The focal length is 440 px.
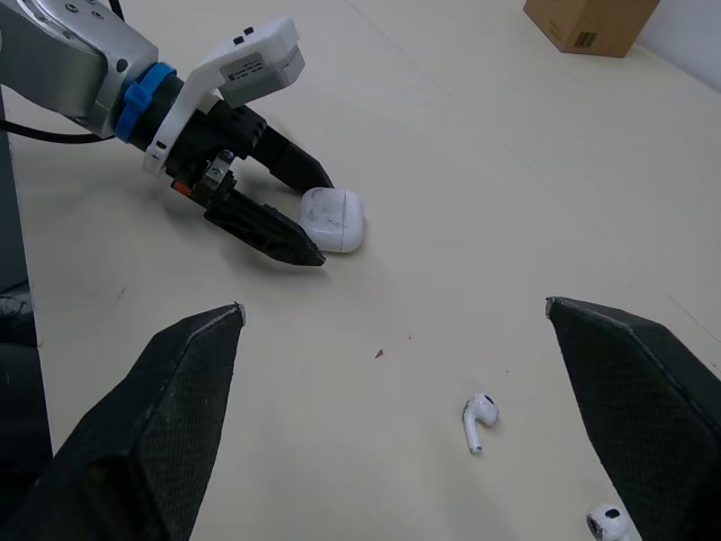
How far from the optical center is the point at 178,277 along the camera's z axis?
0.267m

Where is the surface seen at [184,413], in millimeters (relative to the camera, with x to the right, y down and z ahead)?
(-28, 22, 69)

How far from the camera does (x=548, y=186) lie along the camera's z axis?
0.384 meters

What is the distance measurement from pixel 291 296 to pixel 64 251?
139mm

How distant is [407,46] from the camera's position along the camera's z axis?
1.672ft

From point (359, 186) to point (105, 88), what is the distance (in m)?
0.176

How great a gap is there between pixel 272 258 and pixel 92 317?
0.339ft

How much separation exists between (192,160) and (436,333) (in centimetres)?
17.2

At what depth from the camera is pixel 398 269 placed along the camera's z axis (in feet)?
0.975

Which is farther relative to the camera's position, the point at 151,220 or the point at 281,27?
the point at 151,220

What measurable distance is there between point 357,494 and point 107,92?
0.794 ft

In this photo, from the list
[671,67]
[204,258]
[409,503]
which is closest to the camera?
[409,503]

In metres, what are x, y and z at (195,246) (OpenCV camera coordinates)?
(-0.105, -0.018, 0.282)

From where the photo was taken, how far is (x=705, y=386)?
0.063 metres

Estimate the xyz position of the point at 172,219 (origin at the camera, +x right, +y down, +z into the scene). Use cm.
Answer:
(-12.4, -3.7, 29.3)

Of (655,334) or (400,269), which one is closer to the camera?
(655,334)

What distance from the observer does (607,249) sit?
34.3 centimetres

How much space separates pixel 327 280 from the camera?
0.282m

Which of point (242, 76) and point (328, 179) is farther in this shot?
point (328, 179)

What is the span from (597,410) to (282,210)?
263mm

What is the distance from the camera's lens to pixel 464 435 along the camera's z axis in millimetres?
229

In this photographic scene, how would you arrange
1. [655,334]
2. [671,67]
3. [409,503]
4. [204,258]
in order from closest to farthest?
1. [655,334]
2. [409,503]
3. [204,258]
4. [671,67]

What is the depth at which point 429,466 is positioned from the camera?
21.7cm
